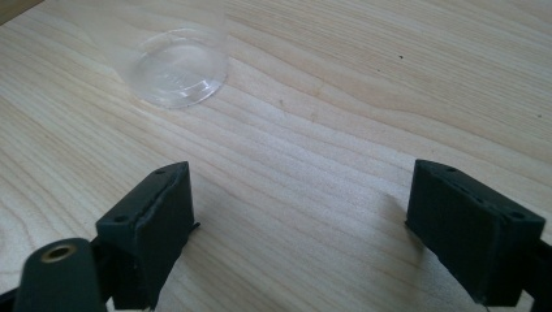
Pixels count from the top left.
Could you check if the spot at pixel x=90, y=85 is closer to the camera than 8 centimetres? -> no
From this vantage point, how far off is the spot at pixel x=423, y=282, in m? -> About 0.092 metres from the camera.
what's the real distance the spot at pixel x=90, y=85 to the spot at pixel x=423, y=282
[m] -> Close to 0.162 metres.
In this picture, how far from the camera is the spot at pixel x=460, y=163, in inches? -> About 4.5 inches.
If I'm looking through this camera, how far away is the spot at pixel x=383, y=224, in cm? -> The camera is 10.1 centimetres from the spot at pixel x=383, y=224.
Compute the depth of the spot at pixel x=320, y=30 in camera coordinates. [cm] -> Its depth is about 15.3 centimetres.
